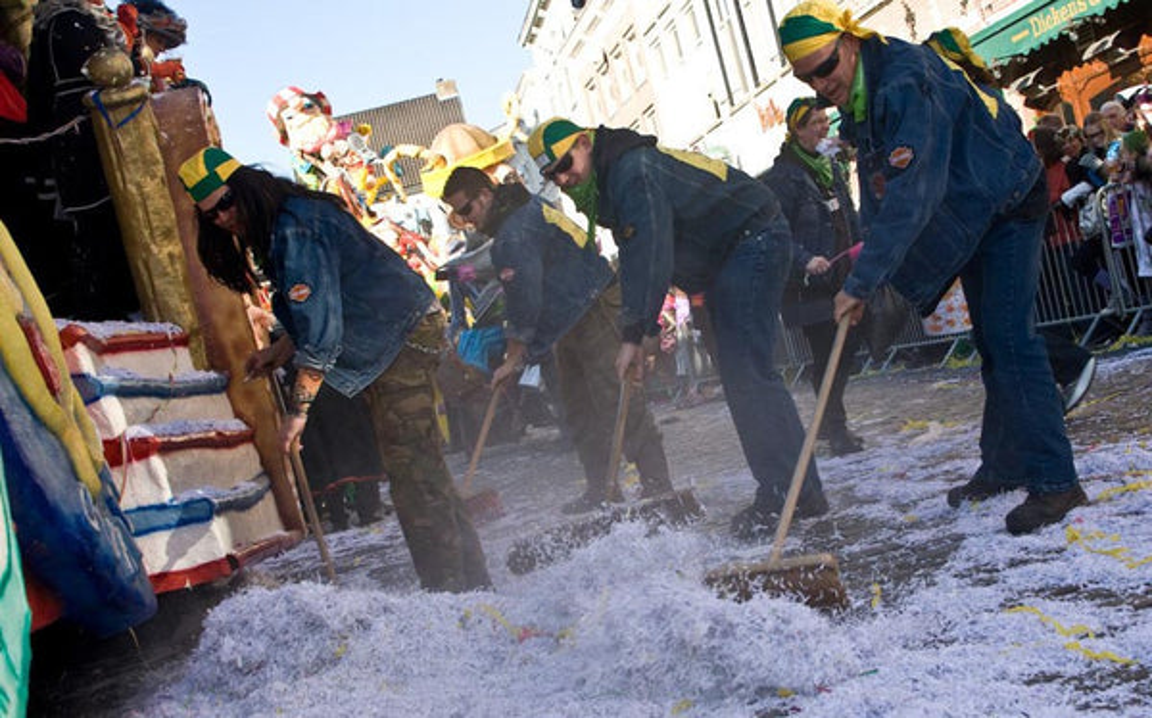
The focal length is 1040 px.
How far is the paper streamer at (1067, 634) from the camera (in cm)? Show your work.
Edges: (1012, 606), (1135, 665)
True size: about 31.0 cm
Size in pixels = sqrt((1135 - 1012)^2 + (665 - 606)^2) = 136 px
Depth = focal length * true size / size in pixels = 1040 * 31.0 / 136 = 237.1 cm
